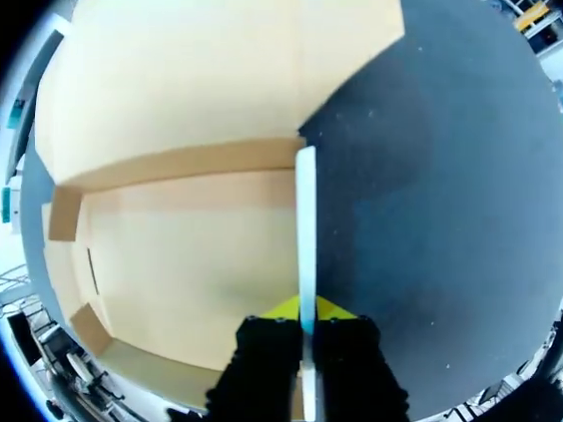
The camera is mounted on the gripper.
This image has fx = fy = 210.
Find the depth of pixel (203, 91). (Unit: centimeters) 10.6 centimeters
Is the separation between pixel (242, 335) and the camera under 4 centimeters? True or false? false
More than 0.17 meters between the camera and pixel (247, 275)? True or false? false
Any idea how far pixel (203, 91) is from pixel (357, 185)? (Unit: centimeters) 10.7 centimeters
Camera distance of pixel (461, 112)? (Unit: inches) 3.8 inches
